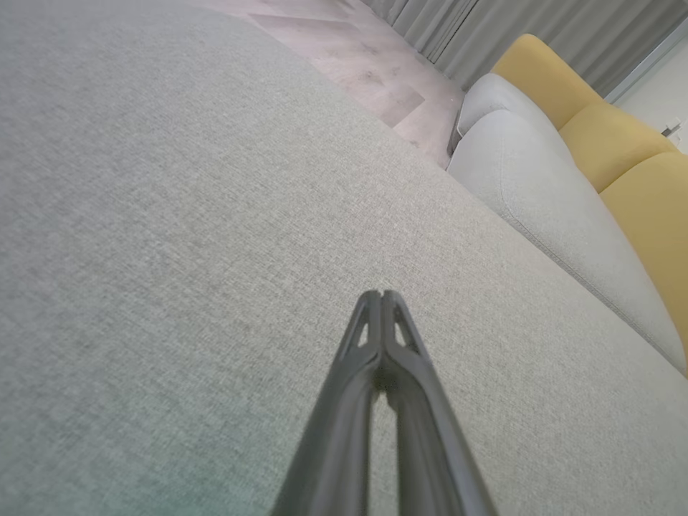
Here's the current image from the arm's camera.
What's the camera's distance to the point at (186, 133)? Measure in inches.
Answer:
Around 8.0 inches
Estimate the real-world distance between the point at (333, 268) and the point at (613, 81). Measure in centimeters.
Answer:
Around 386.1 centimeters
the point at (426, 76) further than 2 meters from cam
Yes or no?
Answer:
Yes
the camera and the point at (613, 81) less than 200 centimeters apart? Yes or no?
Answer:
No
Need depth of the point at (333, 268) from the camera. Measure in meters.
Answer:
Around 0.188 meters
